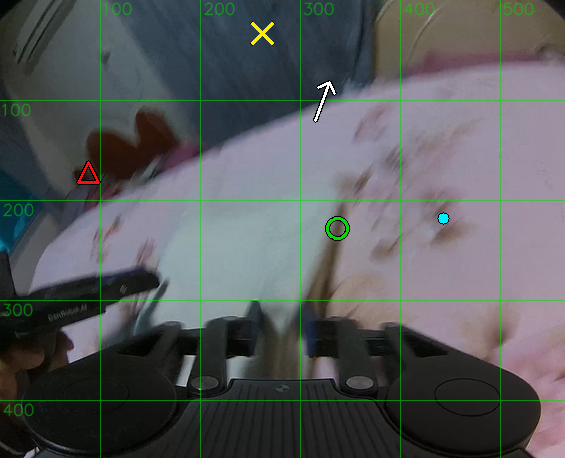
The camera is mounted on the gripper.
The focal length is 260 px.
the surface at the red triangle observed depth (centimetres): 181.3
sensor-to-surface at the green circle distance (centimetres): 25.1
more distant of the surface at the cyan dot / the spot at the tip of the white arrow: spot at the tip of the white arrow
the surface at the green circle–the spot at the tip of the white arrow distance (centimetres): 132.9
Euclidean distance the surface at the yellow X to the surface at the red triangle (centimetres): 185.7
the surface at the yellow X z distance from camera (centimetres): 103.7
